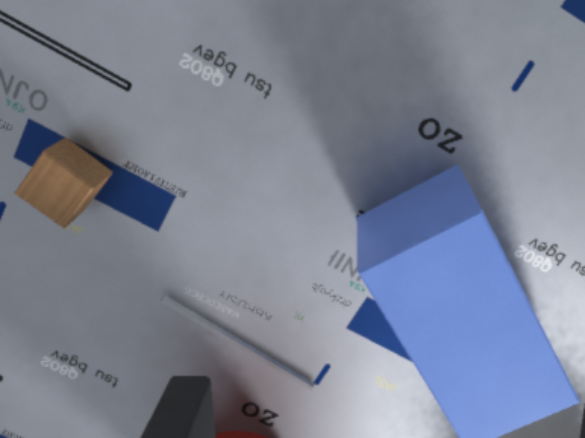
Estimate the distance from the camera to the spot at (x=312, y=303). Tell me briefly. -> Roughly 11.5 in.
Which has the larger depth value, the spot at (x=61, y=44) or the block at (x=459, y=309)? Tell me briefly. -> Looks like the spot at (x=61, y=44).
Compute the depth of the spot at (x=184, y=382) in camera coordinates. Tell me briefly. -> Approximately 5.9 in.
How far is the block at (x=459, y=309) to the spot at (x=71, y=96)? Tell me briefly. -> It comes to 6.7 in.
